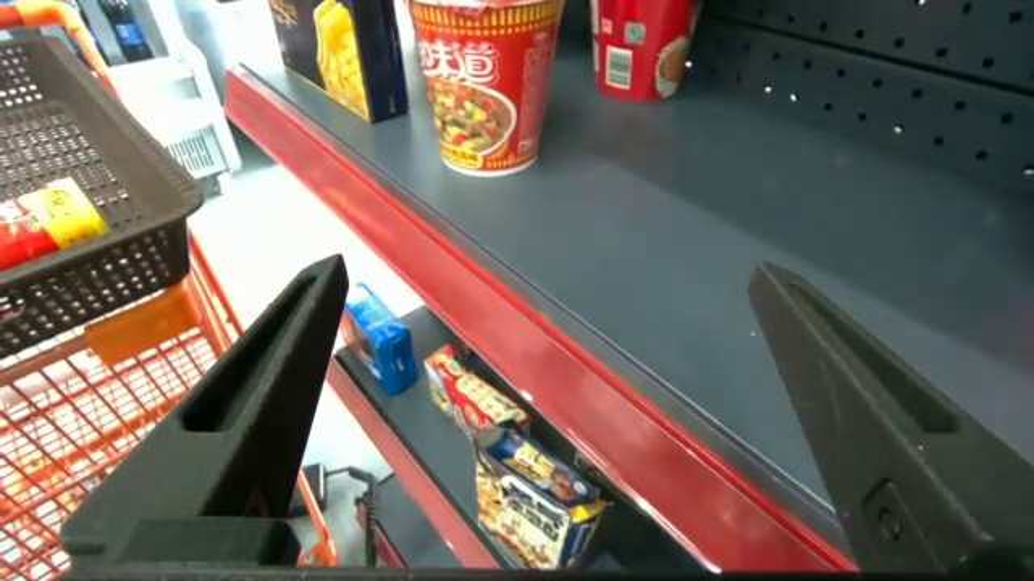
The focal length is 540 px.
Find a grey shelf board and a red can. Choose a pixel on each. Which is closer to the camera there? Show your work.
Grey shelf board: at (684, 188), depth ≈ 34.7 cm
Red can: at (640, 26), depth ≈ 40.7 cm
Compare the depths: 34.7 < 40.7
Answer: grey shelf board
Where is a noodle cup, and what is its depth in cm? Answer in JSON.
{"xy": [487, 39], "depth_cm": 28.8}
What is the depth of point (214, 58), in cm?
186.7
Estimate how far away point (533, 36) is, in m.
0.297
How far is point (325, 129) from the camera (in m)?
0.411
